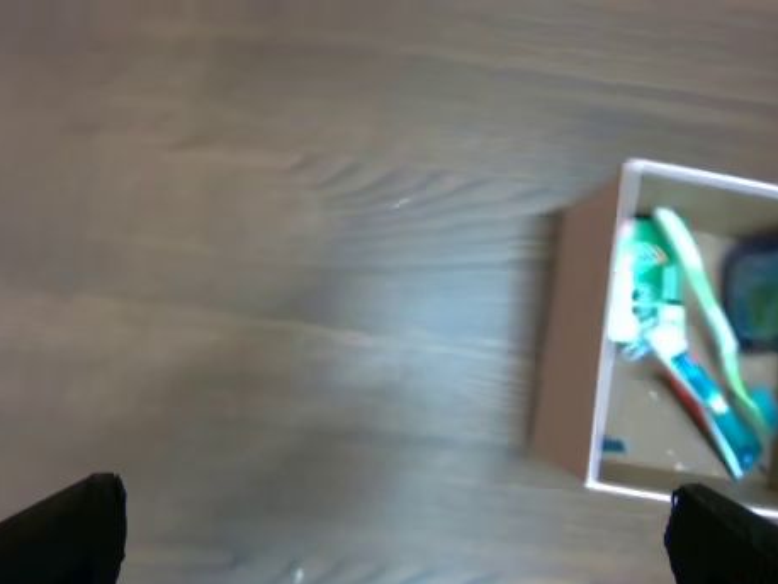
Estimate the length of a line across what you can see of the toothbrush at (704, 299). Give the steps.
Real span ≈ 18.7 cm
Opposite edges: (658, 207), (772, 433)
Apparent span = √((772 − 658)² + (433 − 207)²) = 253 px
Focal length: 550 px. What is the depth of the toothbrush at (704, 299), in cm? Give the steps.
Depth = focal length × real span ÷ apparent span = 550 × 18.7 ÷ 253 = 40.7 cm
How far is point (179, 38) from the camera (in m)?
0.40
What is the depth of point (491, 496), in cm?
39.3
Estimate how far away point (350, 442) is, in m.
0.39
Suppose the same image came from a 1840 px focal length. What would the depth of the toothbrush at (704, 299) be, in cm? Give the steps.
Depth = focal length × real span ÷ apparent span = 1840 × 18.7 ÷ 253 = 136.0 cm
